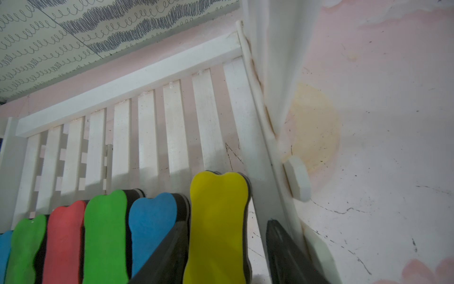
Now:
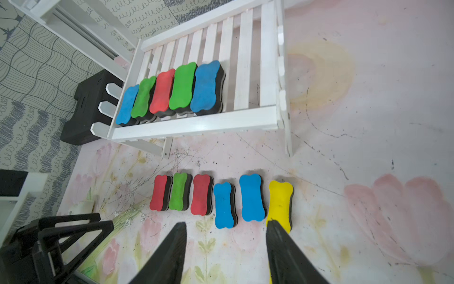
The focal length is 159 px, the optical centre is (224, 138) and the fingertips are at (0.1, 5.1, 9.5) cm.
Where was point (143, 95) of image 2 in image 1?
[21, 268]
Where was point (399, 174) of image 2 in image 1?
[425, 257]
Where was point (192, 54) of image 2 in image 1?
[117, 149]
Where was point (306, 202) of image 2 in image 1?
out of view
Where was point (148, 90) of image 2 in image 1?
[32, 255]
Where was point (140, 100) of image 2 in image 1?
[15, 281]
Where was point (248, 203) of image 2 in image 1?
out of view
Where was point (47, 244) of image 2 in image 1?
out of view
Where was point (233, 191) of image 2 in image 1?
out of view
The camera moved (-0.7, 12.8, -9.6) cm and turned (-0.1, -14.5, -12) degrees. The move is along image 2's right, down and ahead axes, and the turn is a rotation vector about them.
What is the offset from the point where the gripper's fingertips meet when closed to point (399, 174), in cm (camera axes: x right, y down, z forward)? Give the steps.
In image 1: (425, 257)
Lens distortion: small
Without the rotation = (425, 257) rotated by (0.1, 14.5, 12) degrees = (528, 377)
Shift in y = 377 - 174 = 203 px
Pixels from centre = 377 - 138 = 239 px
Depth = (focal length * move down - pixels from centre * move ahead) / shift = (159 * 12.8 - 239 * (-9.6)) / 203 = (2035.2 - (-2294.4)) / 203 = 4329.6 / 203 = 21.3 cm
Right of the camera: about 23.5 cm
Down from the camera: about 4.5 cm
Offset = (right, down, depth) - fingertips = (23.5, 4.5, 21.3) - (0.1, 5.1, 9.5) = (23.4, -0.6, 11.8) cm
If I closed now, would that point be between the fingertips? no
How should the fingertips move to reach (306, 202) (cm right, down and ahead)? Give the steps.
In image 1: out of view, so can't triangulate
Depth by eye: about 25.0 cm
Right of the camera: about 12.9 cm
Down from the camera: about 9.3 cm
Offset = (right, down, depth) - fingertips = (12.9, 9.3, 25.0) - (0.1, 5.1, 9.5) = (12.8, 4.2, 15.5) cm
If I closed now, would that point be between the fingertips? no
